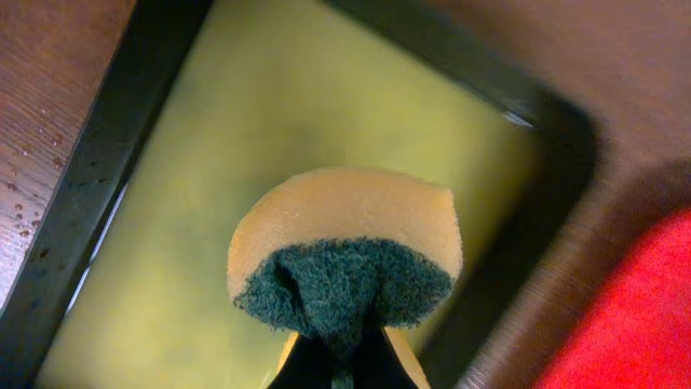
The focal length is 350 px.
Q: In this image, which is closer: the surface at (553, 38) or the black-rimmed tray seen at (97, 195)?
A: the black-rimmed tray seen at (97, 195)
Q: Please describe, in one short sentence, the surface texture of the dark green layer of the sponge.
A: The dark green layer has a rough, fibrous texture.
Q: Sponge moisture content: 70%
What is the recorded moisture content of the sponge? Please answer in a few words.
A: 70% moisture content
Q: What distance is the surface at (448, 85) from the camera at (cm)? No need to be exact.
A: approx. 17 centimeters
Q: How far away does the spot seen at (638, 313) sit from the point where this was shot (cm)? No need to be exact.
A: approx. 20 centimeters
Q: Estimate the real-world distance between the black-rimmed tray seen at (97, 195) and the spot seen at (638, 313). In cm, please. No need to be exact.
A: approx. 29 centimeters
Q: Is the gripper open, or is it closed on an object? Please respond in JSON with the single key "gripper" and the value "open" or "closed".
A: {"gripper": "closed"}
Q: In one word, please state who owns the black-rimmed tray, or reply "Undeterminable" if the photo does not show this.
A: Undeterminable
